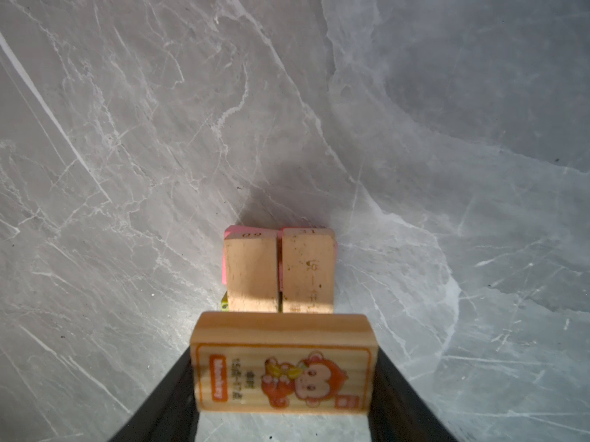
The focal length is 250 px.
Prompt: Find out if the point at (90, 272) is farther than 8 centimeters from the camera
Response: yes

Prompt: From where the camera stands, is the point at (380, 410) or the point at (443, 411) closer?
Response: Should be the point at (380, 410).

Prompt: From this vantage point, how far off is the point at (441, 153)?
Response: I'd say 15.2 centimeters.

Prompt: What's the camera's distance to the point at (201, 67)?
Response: Roughly 14.4 centimeters from the viewpoint.

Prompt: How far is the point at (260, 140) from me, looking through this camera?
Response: It's roughly 15.1 centimeters from the lens.

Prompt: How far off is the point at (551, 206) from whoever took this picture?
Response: 15.7 centimeters or so.

